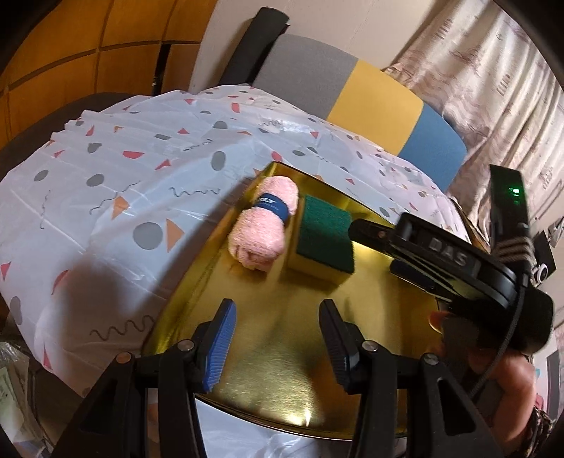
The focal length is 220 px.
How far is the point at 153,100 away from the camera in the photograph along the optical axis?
15.12 inches

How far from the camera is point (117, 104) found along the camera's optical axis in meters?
0.355

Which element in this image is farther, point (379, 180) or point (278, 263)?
point (379, 180)

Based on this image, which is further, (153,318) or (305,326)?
(305,326)

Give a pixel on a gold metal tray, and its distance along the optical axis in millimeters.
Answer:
[381,292], 268 millimeters

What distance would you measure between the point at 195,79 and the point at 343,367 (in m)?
1.563

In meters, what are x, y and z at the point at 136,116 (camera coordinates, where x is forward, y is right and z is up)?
(0.316, -0.287, 0.267)

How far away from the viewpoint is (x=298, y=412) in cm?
14.4

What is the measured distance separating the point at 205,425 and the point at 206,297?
0.368 feet

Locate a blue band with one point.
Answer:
(272, 205)

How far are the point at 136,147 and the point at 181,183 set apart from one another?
12.6 cm

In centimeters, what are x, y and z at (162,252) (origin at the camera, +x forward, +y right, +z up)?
(18.5, -10.8, -0.6)

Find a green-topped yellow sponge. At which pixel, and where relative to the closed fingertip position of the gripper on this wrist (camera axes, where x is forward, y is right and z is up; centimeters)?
[324,236], offset (10.6, 5.3, 4.5)

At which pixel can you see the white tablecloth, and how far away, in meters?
(123, 197), 0.200 meters

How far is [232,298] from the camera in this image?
0.190 m

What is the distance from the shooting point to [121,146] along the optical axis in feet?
0.846

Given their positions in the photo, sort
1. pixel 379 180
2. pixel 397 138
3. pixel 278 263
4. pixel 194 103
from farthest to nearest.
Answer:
1. pixel 397 138
2. pixel 379 180
3. pixel 194 103
4. pixel 278 263

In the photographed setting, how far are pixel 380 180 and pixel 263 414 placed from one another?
674mm

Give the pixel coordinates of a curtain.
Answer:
[494, 88]

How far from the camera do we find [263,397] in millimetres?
144

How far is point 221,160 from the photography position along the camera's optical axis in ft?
0.987

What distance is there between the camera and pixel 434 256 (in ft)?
0.303
